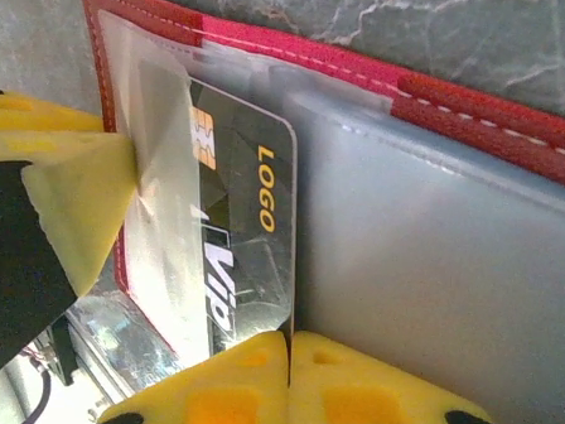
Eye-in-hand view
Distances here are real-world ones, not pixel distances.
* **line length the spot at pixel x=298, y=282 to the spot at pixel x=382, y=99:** 1.6 in
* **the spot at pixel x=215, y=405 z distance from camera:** 2.9 in
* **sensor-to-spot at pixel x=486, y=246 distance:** 2.6 in
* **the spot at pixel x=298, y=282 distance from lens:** 3.8 in
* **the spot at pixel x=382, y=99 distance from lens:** 2.8 in
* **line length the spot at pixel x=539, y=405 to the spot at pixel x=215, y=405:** 1.8 in
